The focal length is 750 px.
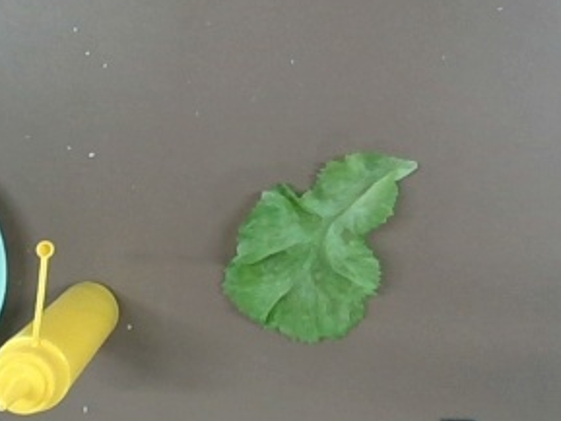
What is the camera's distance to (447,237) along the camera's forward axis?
58.2 centimetres

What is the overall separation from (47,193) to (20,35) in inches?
4.77

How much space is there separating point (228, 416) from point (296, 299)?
11.0 cm

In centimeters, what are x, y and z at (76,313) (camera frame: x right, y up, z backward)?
(-13.7, -6.9, -50.9)

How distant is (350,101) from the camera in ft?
1.86

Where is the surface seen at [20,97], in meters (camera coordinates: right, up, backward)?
(-0.198, 0.086, -0.566)

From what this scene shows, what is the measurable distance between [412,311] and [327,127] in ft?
0.52

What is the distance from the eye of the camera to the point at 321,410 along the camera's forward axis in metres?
0.60

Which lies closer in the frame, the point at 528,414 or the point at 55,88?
the point at 55,88

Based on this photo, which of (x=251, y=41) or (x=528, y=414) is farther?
(x=528, y=414)

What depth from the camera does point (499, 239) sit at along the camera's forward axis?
0.58m

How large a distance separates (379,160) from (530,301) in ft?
0.53

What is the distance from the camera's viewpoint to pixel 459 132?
571 millimetres

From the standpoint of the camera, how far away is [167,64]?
562mm

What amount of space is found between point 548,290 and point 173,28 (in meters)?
0.35

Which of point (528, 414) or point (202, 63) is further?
point (528, 414)

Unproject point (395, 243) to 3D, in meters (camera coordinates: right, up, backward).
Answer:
(0.088, -0.025, -0.583)

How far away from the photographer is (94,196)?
1.893ft

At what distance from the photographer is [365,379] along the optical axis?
1.961 feet

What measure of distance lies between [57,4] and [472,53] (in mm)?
316

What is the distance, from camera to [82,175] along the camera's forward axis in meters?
0.57
